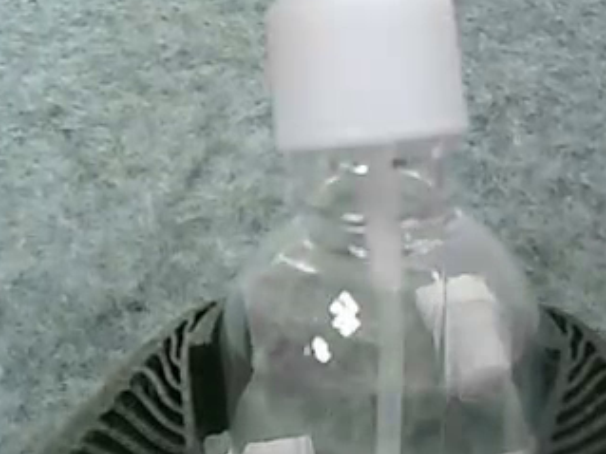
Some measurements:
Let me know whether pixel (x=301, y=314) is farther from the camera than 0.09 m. Yes
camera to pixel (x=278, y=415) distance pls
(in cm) 11.6
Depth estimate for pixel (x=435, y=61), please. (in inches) 4.4
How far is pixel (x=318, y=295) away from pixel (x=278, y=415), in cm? 1.6
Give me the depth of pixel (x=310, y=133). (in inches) 4.3
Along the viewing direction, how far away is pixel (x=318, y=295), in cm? 11.4
